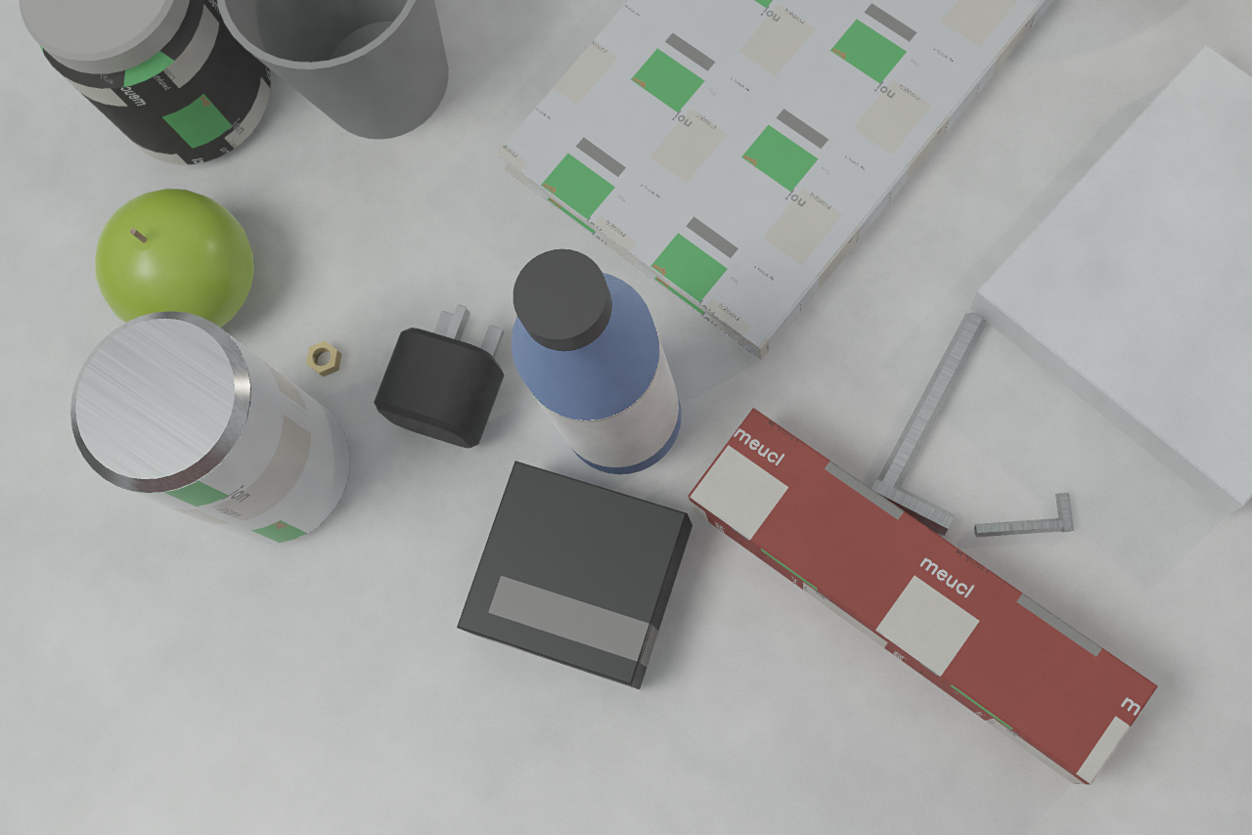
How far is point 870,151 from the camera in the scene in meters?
0.597

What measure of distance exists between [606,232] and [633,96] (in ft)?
0.208

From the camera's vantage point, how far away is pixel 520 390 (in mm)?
608

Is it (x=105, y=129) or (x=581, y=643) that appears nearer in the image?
(x=581, y=643)

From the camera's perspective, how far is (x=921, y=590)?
53.1cm

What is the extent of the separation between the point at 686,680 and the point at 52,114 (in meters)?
0.397

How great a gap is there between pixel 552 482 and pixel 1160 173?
27.5 centimetres

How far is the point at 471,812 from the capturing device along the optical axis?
568 millimetres

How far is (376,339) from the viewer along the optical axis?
62.2cm

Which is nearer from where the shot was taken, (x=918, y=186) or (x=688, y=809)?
(x=688, y=809)

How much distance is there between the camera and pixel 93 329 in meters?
0.640

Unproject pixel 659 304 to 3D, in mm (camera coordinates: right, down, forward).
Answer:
(14, -49, 610)

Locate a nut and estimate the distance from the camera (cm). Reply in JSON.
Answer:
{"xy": [317, 352], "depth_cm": 62.0}

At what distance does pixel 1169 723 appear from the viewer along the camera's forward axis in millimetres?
545

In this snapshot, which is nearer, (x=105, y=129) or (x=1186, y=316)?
(x=1186, y=316)

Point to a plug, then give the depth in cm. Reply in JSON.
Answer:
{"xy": [442, 381], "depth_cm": 57.2}

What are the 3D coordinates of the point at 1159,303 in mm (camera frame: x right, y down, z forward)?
(210, -45, 560)

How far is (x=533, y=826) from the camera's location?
56.4cm

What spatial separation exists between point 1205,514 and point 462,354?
0.302 metres
